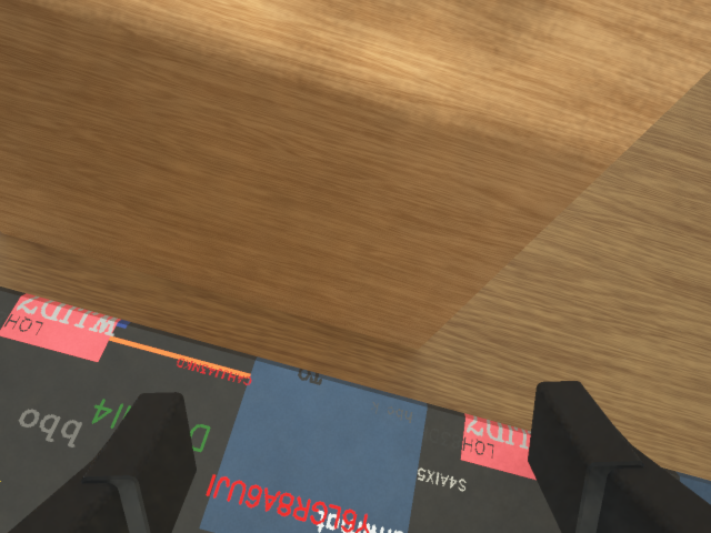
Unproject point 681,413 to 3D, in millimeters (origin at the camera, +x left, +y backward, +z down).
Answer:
(-810, -1199, 366)

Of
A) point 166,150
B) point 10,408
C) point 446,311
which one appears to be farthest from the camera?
point 446,311

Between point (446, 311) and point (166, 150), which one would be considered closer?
point (166, 150)

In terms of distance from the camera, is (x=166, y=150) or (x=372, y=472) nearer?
(x=372, y=472)

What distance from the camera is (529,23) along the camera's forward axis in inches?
15.68

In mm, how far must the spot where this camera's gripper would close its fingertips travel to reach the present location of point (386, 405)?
56

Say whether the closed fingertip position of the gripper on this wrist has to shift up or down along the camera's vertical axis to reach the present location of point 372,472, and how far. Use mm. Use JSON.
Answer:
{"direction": "down", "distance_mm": 30}

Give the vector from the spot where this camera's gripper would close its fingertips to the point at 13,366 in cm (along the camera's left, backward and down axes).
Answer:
(11.5, -4.0, -0.7)

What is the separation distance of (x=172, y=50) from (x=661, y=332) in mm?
1340

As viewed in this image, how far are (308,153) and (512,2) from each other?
298 millimetres

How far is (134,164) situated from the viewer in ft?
2.374

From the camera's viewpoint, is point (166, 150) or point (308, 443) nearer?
point (308, 443)

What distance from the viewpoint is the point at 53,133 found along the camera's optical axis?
2.296 feet

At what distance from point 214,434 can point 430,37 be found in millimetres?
390

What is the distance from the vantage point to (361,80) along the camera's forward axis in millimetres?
489

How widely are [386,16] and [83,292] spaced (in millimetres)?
955

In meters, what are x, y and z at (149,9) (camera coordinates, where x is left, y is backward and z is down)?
(0.201, -0.472, -0.251)

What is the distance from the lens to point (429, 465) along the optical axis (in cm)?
16.9

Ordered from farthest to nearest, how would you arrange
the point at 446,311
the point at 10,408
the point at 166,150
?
the point at 446,311, the point at 166,150, the point at 10,408

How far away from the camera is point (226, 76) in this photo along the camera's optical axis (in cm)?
52.5

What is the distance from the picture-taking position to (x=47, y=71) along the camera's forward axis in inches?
23.03

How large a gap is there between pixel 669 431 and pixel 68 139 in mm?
1400

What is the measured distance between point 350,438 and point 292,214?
602 mm

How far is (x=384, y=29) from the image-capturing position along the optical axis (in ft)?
1.419

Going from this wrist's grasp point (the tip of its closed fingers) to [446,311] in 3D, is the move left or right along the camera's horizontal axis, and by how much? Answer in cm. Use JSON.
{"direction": "right", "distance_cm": 17.3}

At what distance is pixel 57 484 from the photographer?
14.8cm

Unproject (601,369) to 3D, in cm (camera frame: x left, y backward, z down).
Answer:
(-61.9, -121.4, 25.9)
